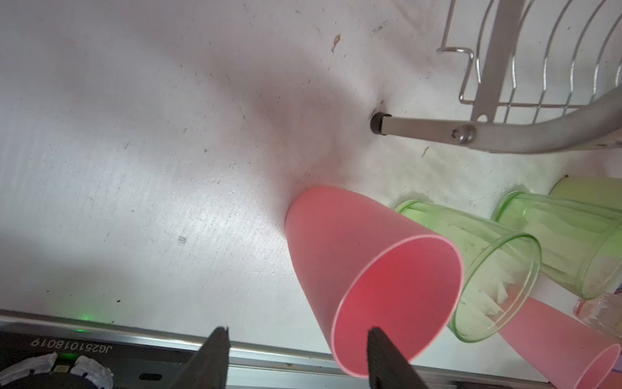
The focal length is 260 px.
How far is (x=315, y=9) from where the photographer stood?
166 millimetres

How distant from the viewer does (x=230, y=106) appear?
0.537ft

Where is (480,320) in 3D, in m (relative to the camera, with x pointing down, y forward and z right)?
(0.089, 0.202, 0.127)

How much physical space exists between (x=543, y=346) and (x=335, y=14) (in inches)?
16.38

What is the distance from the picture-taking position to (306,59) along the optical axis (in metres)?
0.17

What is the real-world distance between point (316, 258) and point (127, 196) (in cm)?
12.2

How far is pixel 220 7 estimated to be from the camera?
146 mm

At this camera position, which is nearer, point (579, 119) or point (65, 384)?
point (579, 119)

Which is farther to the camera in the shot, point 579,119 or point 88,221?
point 88,221

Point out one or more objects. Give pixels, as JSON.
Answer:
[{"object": "pink tumbler", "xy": [358, 242]}, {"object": "green cup", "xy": [498, 275]}]

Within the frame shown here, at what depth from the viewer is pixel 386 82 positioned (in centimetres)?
20.3

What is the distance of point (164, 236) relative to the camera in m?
0.17

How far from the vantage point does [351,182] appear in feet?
0.72

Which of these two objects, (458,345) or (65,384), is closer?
(65,384)

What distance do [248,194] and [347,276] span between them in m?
0.10

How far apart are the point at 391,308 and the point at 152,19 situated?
0.701ft

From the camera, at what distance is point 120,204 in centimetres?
15.5

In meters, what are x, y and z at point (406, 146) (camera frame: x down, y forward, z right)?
(-0.039, 0.230, 0.082)
